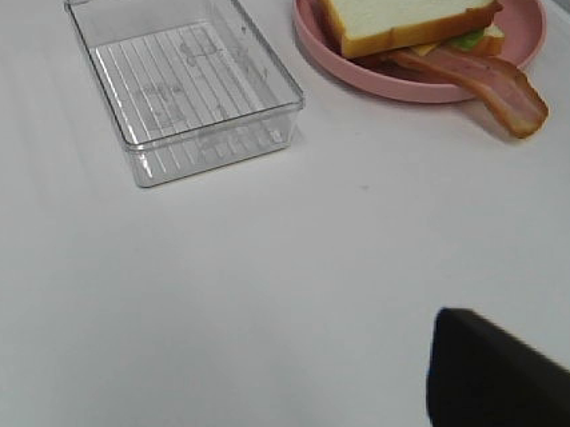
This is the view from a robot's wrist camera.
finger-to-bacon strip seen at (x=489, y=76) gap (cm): 44
